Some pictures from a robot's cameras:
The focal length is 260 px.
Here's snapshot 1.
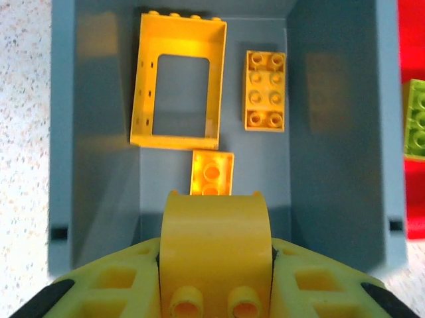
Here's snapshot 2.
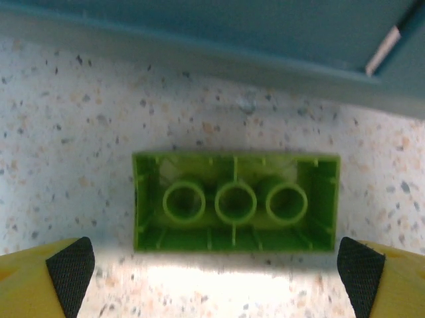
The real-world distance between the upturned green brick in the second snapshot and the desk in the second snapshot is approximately 70 mm.
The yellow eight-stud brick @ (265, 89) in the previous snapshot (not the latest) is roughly 33 mm across.
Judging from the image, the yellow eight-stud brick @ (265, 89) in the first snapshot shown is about 65 mm long.
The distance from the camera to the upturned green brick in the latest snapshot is 95 mm.
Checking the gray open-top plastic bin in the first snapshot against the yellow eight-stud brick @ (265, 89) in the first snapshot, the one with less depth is the gray open-top plastic bin.
